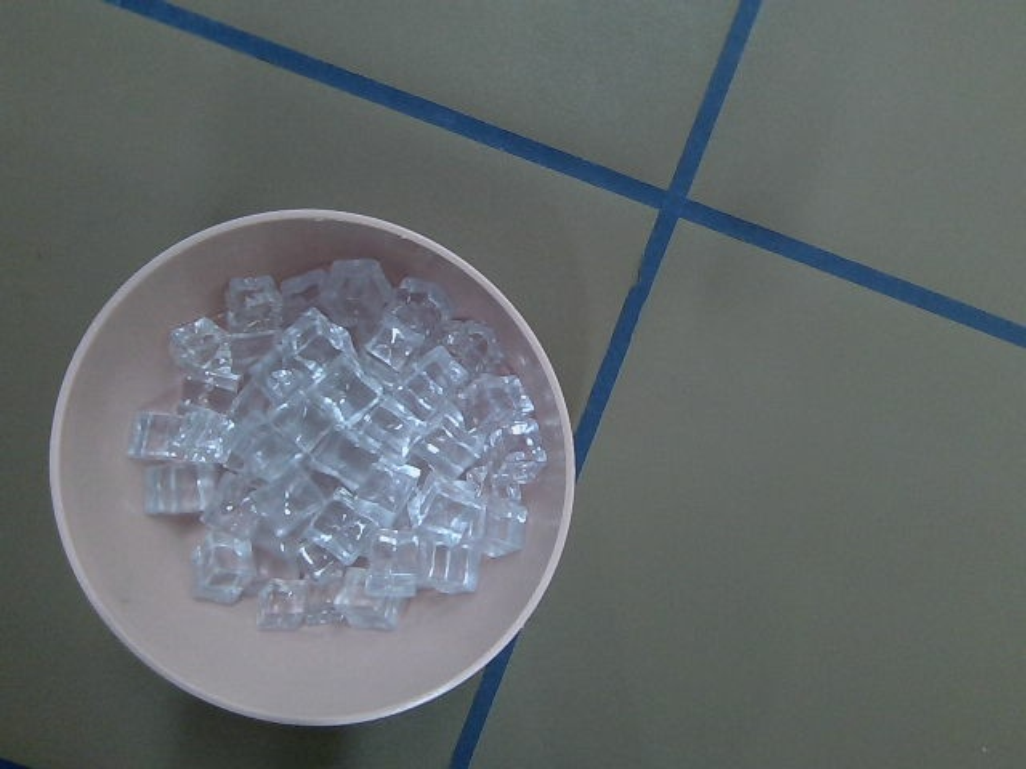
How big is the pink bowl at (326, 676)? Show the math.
Physical span: about 20.2 cm
Edges: (62, 384), (559, 549)
Span in pixels = sqrt((559 - 62)^2 + (549 - 384)^2) = 524 px
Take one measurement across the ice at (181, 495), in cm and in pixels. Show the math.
Physical span: about 2.2 cm
Edges: (181, 463), (181, 513)
Span in pixels = 513 - 463 = 50 px
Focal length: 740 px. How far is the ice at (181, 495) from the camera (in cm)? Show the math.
Depth = focal length * physical span / span in pixels = 740 * 2.2 / 50 = 32.6 cm
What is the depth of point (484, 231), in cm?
37.4
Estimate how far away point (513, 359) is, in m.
0.321
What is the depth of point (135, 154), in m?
0.370
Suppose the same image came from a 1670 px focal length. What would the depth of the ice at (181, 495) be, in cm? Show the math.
Depth = focal length * physical span / span in pixels = 1670 * 2.2 / 50 = 73.5 cm
